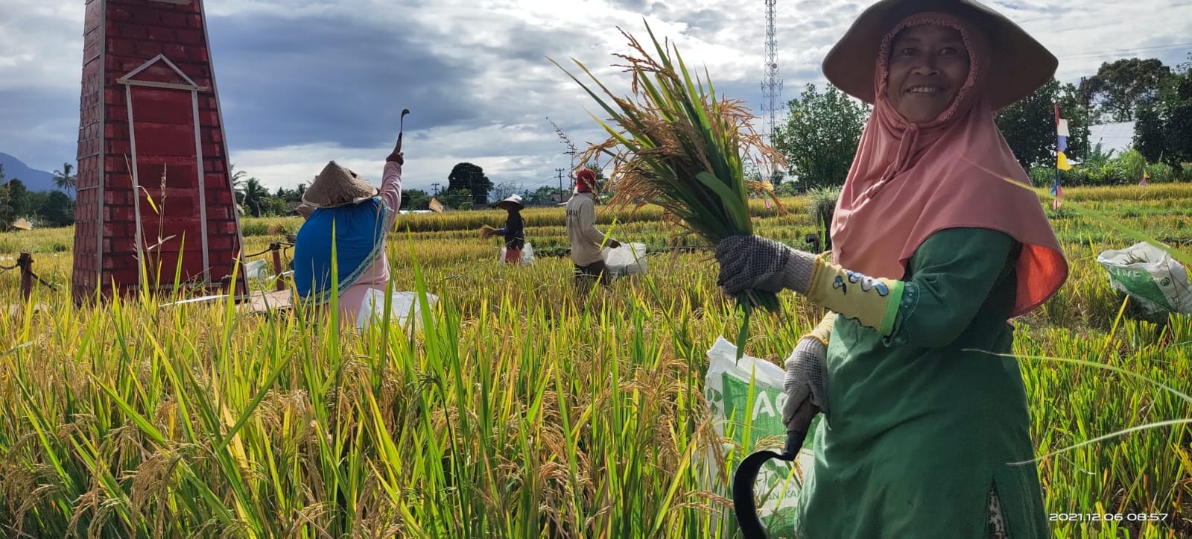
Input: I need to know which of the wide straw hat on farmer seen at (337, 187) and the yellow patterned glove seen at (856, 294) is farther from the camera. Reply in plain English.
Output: The more distant is the wide straw hat on farmer.
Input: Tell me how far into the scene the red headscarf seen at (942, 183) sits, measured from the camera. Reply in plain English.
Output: Roughly 1.62 metres from the viewpoint.
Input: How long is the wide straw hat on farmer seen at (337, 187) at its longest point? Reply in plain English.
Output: Probably 0.33 metres.
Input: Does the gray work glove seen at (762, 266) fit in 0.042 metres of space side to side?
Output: no
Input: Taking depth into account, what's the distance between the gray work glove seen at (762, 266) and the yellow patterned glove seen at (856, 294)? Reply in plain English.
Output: Around 0.18 metres, point to point.
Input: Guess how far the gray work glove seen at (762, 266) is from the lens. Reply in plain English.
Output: 1.62 metres from the camera.
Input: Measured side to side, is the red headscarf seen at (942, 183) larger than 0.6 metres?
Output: no
